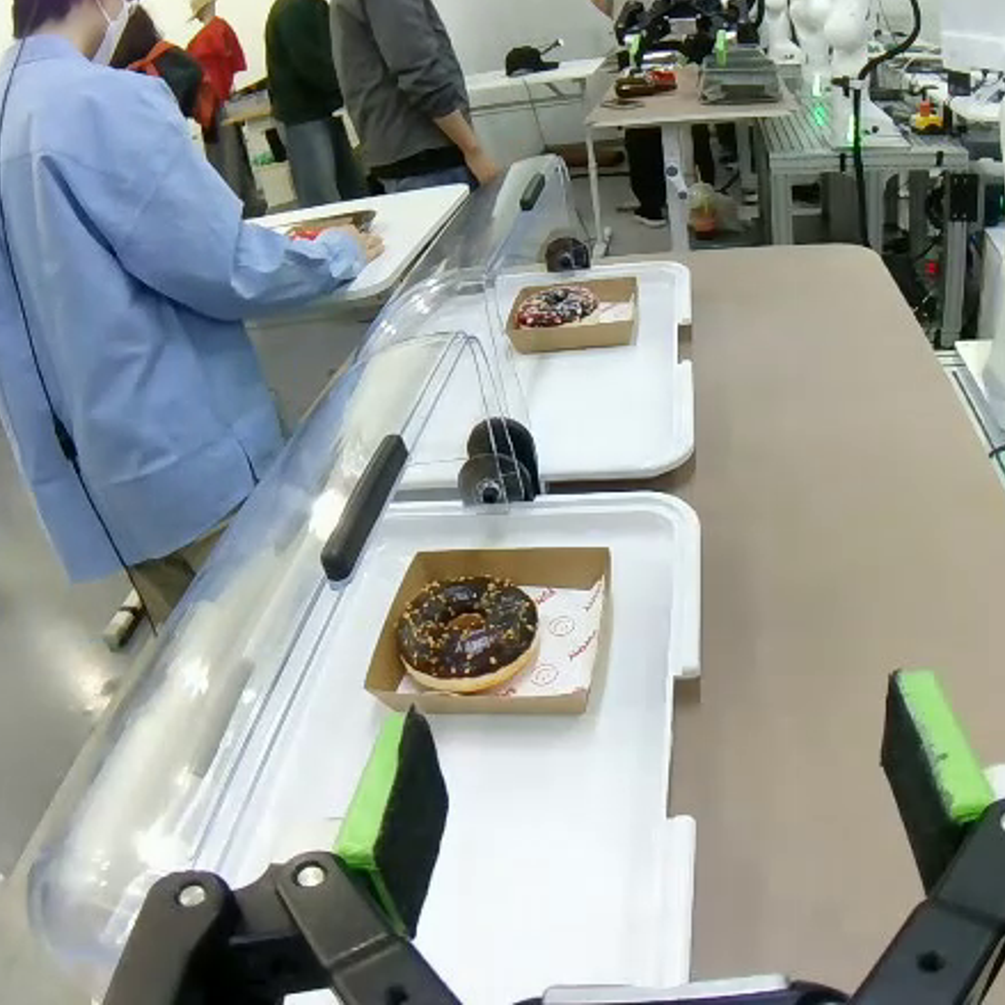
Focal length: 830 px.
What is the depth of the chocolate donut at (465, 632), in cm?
53.7
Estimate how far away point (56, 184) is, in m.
0.668
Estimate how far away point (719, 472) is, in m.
0.679
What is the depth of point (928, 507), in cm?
60.9
